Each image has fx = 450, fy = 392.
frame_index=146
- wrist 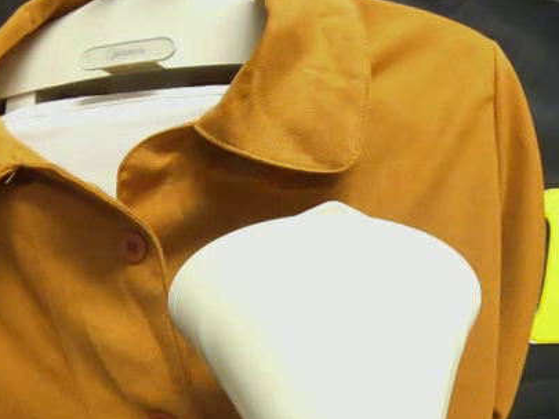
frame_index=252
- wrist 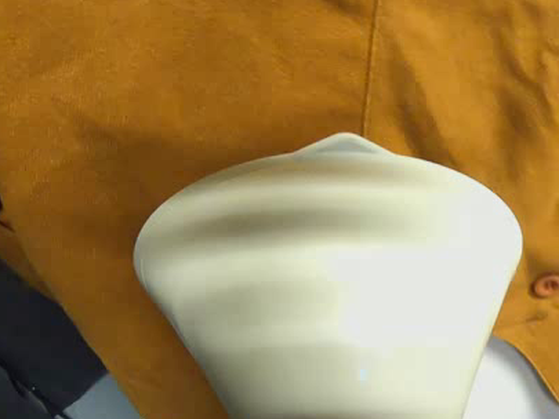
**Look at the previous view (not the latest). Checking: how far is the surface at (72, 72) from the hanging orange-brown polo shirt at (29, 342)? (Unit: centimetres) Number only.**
15.8

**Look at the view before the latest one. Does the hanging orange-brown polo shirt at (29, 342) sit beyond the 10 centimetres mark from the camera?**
Yes

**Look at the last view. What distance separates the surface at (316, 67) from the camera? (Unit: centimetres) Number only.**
13.1

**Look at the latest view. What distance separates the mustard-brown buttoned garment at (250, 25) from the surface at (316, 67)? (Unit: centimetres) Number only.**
2.5

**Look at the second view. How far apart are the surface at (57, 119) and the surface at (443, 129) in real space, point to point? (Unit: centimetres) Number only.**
12.4

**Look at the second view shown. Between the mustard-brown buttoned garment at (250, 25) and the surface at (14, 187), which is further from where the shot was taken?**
surface at (14, 187)

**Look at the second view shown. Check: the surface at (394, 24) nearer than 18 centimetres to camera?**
Yes

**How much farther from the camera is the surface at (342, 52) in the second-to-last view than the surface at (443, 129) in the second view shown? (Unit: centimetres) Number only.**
7.3

